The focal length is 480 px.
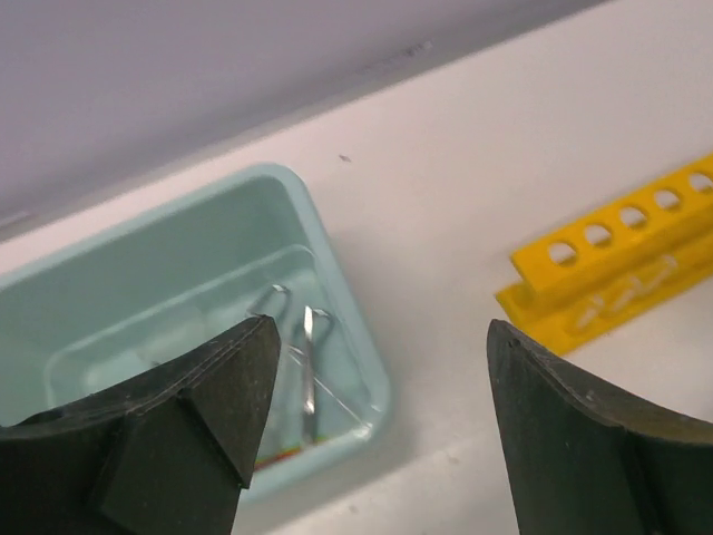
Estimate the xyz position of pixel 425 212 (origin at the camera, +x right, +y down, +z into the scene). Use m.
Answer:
(0.070, -0.056, 0.488)

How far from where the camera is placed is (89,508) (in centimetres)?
6.4

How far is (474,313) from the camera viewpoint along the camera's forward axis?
1.430 feet

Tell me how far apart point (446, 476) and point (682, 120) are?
431 mm

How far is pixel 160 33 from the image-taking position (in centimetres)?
46.9

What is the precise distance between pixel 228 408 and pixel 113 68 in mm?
479

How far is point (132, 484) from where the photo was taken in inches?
2.84

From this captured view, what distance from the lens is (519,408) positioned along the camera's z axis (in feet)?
0.34

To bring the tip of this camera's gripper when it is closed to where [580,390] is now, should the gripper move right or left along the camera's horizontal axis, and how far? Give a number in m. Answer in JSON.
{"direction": "right", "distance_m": 0.033}

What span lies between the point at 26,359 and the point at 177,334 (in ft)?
0.39

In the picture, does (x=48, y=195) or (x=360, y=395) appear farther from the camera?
(x=48, y=195)

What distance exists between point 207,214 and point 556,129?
36.5cm

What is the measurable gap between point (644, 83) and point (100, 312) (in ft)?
1.93

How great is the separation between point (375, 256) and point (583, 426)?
1.351 feet

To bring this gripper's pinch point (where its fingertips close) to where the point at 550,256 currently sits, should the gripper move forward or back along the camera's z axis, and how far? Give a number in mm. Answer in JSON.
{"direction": "forward", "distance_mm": 209}

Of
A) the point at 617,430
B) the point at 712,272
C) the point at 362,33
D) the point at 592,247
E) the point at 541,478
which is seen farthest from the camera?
the point at 362,33

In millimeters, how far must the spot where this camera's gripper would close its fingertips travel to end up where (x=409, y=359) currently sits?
291

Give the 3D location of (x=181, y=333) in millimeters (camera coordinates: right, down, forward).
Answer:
(-165, 63, 470)

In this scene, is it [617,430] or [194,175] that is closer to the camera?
[617,430]

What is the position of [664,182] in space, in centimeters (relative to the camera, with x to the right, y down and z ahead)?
(24.1, -6.7, 35.8)

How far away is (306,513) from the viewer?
394 millimetres

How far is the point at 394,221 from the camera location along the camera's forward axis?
490 mm

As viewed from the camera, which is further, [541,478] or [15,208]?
[15,208]

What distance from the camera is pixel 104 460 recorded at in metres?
0.07

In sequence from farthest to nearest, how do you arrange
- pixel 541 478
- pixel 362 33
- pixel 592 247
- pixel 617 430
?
pixel 362 33 → pixel 592 247 → pixel 541 478 → pixel 617 430

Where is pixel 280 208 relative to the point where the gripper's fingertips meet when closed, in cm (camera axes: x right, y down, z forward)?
(-6.7, -6.4, 24.1)

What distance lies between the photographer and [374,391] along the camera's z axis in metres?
0.28
